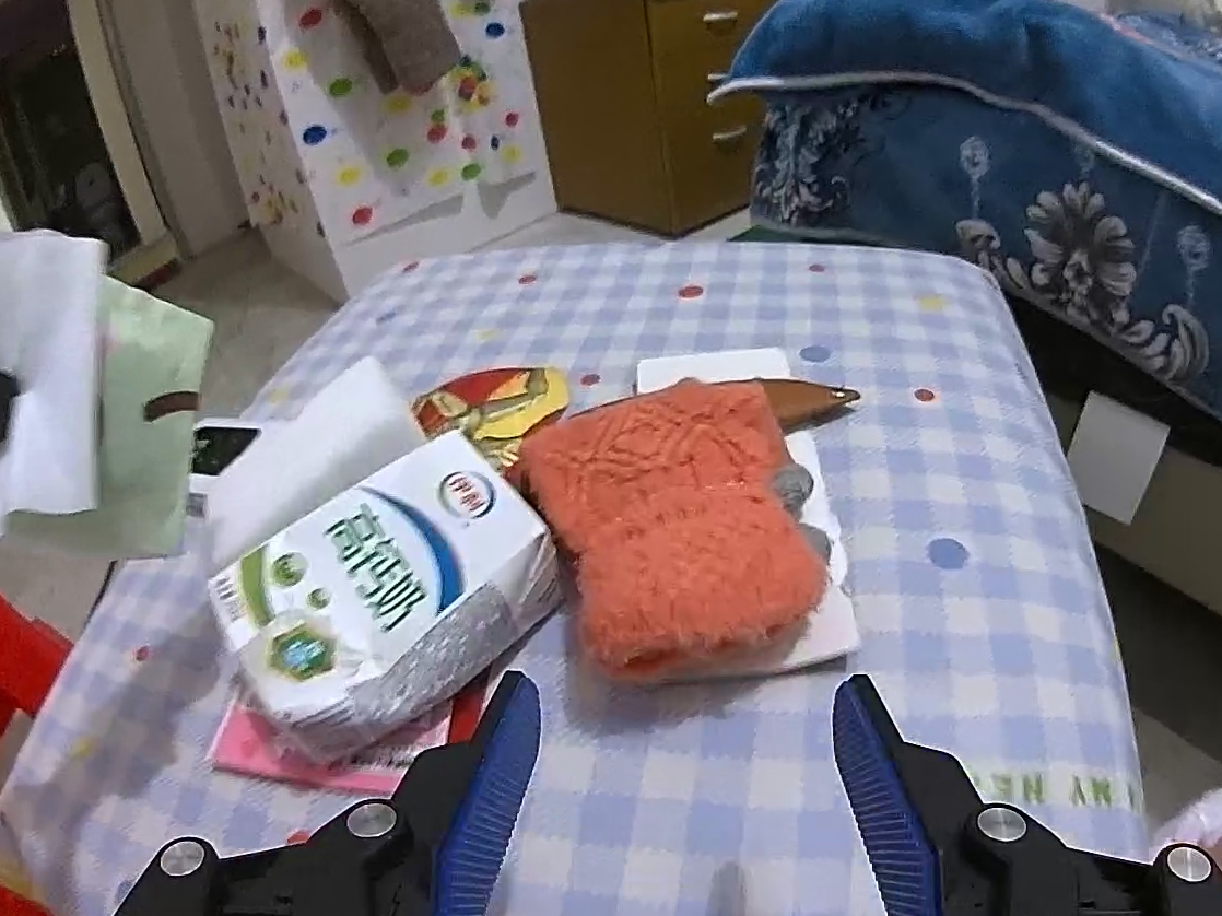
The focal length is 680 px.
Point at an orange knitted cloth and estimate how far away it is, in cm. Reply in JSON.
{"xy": [678, 526], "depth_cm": 19.8}
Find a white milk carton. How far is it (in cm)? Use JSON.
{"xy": [383, 591], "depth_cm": 19.1}
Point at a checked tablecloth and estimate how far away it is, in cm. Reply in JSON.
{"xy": [951, 712], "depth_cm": 18.7}
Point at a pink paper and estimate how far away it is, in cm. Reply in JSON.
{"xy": [317, 755], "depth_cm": 17.9}
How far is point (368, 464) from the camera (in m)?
0.220
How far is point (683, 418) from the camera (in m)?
0.225
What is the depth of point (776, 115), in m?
0.544
